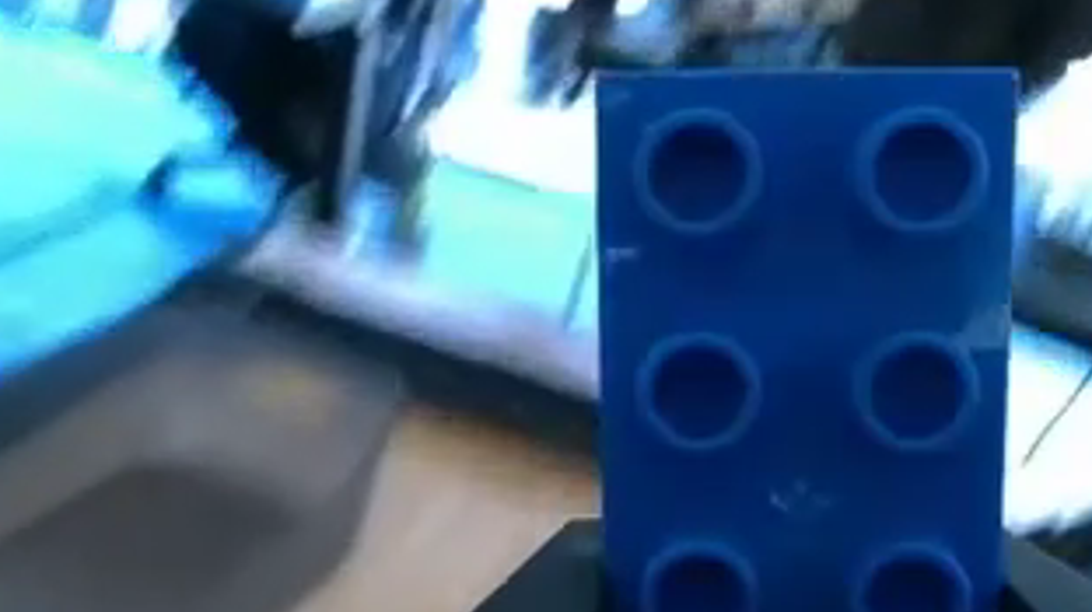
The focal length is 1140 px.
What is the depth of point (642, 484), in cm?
9.0
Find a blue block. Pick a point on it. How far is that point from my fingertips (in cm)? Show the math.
Where the fingertips would meet: at (791, 581), depth ~ 11.0 cm
Blue block: at (803, 187), depth ~ 8.7 cm
Forward = object depth - fingertip depth = 8.7 - 11.0 = -2.3 cm
Right of the fingertips ~ -0.1 cm
Down from the fingertips ~ -3.4 cm
Straight-line distance = sqrt(forward**2 + right**2 + down**2) = sqrt((-2.3)**2 + (-0.1)**2 + (-3.4)**2) = 4.1 cm
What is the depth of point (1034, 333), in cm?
101.3
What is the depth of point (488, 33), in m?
3.361
